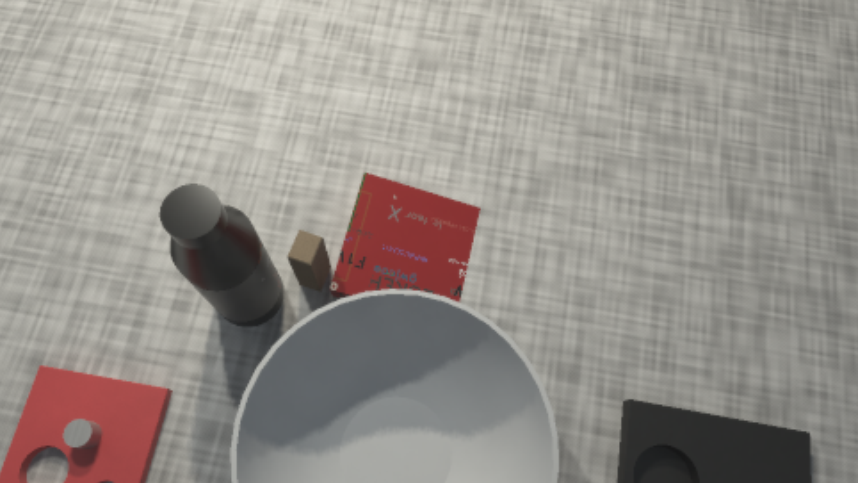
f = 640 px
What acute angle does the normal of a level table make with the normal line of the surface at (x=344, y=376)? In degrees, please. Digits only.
43
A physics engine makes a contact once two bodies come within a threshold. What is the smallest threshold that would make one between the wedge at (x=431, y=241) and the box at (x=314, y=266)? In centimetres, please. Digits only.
0.6
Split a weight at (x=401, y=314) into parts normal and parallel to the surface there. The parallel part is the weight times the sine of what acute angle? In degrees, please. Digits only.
69
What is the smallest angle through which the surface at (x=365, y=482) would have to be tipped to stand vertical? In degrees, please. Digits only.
90
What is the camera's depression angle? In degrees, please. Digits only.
68
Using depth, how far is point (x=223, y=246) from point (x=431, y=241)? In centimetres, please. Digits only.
16.5
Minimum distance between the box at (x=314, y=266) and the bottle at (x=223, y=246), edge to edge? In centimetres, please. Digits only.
1.1
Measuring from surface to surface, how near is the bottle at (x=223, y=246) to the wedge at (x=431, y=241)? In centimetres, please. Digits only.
3.3
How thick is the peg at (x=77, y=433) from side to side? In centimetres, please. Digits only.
1.7
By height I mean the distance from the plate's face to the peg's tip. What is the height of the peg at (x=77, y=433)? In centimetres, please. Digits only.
1.5
